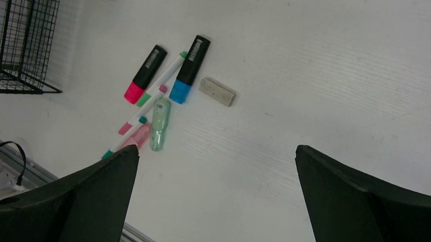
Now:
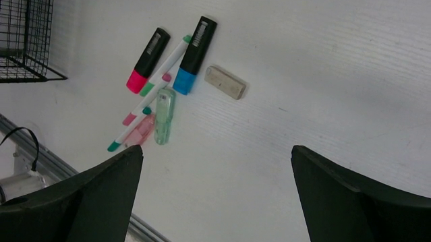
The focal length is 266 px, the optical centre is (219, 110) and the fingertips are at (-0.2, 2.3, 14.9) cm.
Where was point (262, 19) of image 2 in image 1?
[249, 38]
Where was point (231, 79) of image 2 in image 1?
[222, 89]
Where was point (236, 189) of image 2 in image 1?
[227, 189]
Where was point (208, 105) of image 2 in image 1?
[201, 112]
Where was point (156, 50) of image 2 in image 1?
[154, 64]
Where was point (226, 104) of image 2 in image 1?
[218, 111]
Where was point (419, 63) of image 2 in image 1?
[375, 73]
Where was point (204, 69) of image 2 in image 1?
[199, 81]
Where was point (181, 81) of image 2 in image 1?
[177, 92]
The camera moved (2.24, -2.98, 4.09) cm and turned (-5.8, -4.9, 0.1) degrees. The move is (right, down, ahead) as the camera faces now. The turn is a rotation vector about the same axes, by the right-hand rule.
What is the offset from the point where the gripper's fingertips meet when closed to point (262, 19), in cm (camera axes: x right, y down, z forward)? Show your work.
Match in image 1: (249, 38)
Lens distortion: small
With the camera's turn undone = (249, 38) rotated by (5.8, 4.9, -0.1) degrees = (274, 7)
Shift in x = 274 - 262 = 12 px
Pixels from centre = 274 - 219 = 55 px
Depth = (focal length * move right - pixels from centre * move ahead) / shift = (266 * 2.24 - 55 * 4.09) / 12 = (595.84 - 224.95) / 12 = 370.89 / 12 = 30.9 cm
Right of the camera = (x - centre x) * depth / focal length = (262 - 219) * 30.9 / 266 = 5.0 cm
Down from the camera = (y - centre y) * depth / focal length = (19 - 110) * 30.9 / 266 = -10.6 cm
Offset = (right, down, depth) - fingertips = (5.0, -10.6, 30.9) - (-0.2, 2.3, 14.9) = (5.2, -12.9, 16.0) cm
If I closed now, would that point be between the fingertips? no
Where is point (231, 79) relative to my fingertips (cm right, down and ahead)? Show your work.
Match in image 1: (222, 89)
Lens distortion: small
With the camera's turn undone = (222, 89) rotated by (5.8, 4.9, -0.1) degrees = (245, 61)
Shift in y = 61 - 79 = -18 px
Pixels from centre = 61 - 110 = -49 px
Depth = (focal length * move down - pixels from centre * move ahead) / shift = (266 * (-2.98) - (-49) * 4.09) / (-18) = (-792.68 - (-200.41)) / (-18) = -592.27 / (-18) = 32.9 cm
Right of the camera = (x - centre x) * depth / focal length = (231 - 219) * 32.9 / 266 = 1.5 cm
Down from the camera = (y - centre y) * depth / focal length = (79 - 110) * 32.9 / 266 = -3.8 cm
Offset = (right, down, depth) - fingertips = (1.5, -3.8, 32.9) - (-0.2, 2.3, 14.9) = (1.7, -6.1, 18.0) cm
If I closed now, would that point be between the fingertips? no
